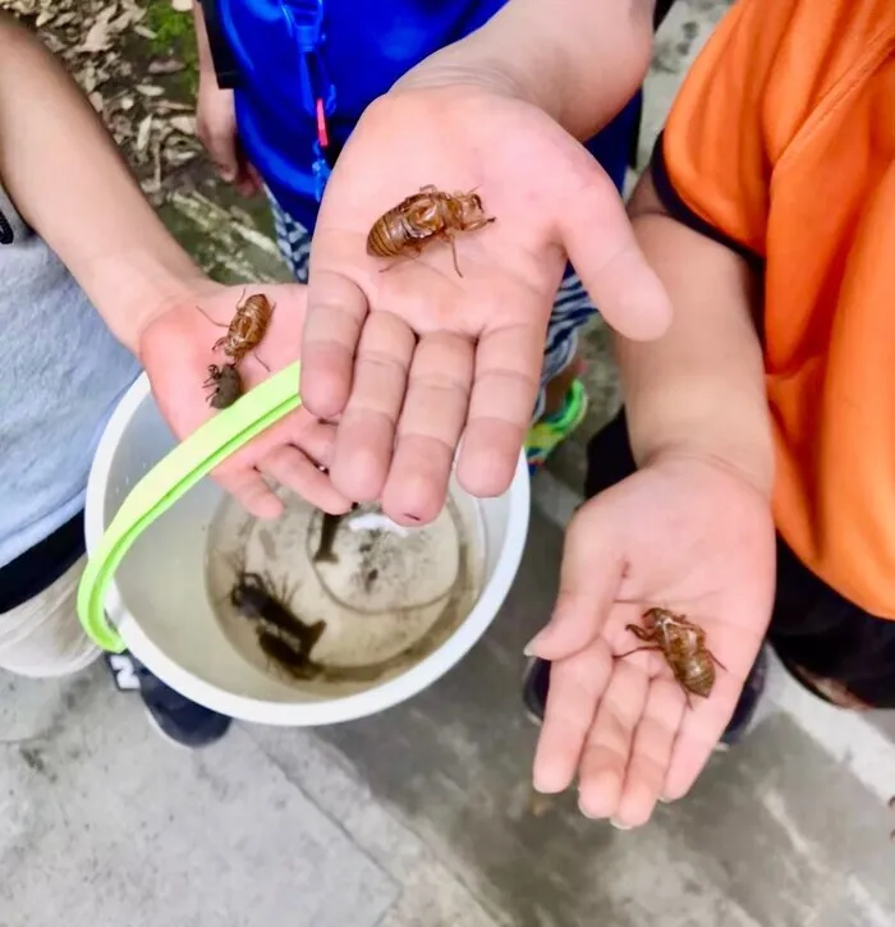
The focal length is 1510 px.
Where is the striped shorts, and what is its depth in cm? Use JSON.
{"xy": [559, 319], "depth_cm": 92.7}
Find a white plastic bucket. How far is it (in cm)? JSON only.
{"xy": [186, 605], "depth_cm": 95.3}
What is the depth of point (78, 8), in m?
1.329
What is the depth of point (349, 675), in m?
0.979
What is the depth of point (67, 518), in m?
0.890
